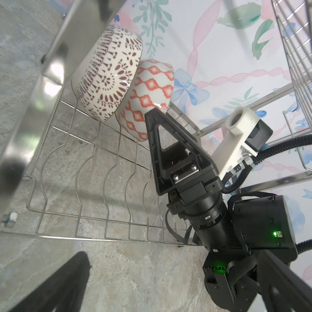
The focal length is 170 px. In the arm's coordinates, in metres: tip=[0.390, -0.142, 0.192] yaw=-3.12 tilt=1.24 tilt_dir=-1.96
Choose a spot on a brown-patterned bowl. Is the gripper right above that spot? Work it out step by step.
Brown-patterned bowl: pixel (106, 78)
Spot straight below the gripper: (45, 273)
Error right in the picture ≈ -0.043 m (measured parallel to the ground, though from here the point appears right of the landing spot)
Error up in the picture ≈ 0.155 m
Picture right, in the arm's axes = (cos(yaw), sin(yaw)) = (cos(-3.12), sin(-3.12)) = (-1.000, -0.022)
Picture up, in the arm's axes = (-sin(yaw), cos(yaw)) = (0.022, -1.000)
Move = error right · picture right + error up · picture up = -0.043 · (-1.000, -0.022) + 0.155 · (0.022, -1.000) = (0.046, -0.154) m
Goal = tip + move = (0.390, -0.142) + (0.046, -0.154) = (0.436, -0.296) m
Distance to move = √(0.046² + (-0.154)²) = 0.161 m
Lined up (within 0.02 m)? 0.161 ≥ 0.02, so no
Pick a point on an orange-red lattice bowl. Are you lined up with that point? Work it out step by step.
Orange-red lattice bowl: pixel (147, 94)
Spot straight below the gripper: (45, 273)
Error right in the picture ≈ -0.003 m
Error up in the picture ≈ 0.156 m
Picture right, in the arm's axes = (cos(yaw), sin(yaw)) = (cos(-3.12), sin(-3.12)) = (-1.000, -0.022)
Picture up, in the arm's axes = (-sin(yaw), cos(yaw)) = (0.022, -1.000)
Move = error right · picture right + error up · picture up = -0.003 · (-1.000, -0.022) + 0.156 · (0.022, -1.000) = (0.006, -0.156) m
Goal = tip + move = (0.390, -0.142) + (0.006, -0.156) = (0.396, -0.298) m
Distance to move = √(0.006² + (-0.156)²) = 0.156 m
Lined up (within 0.02 m)? 0.156 ≥ 0.02, so no
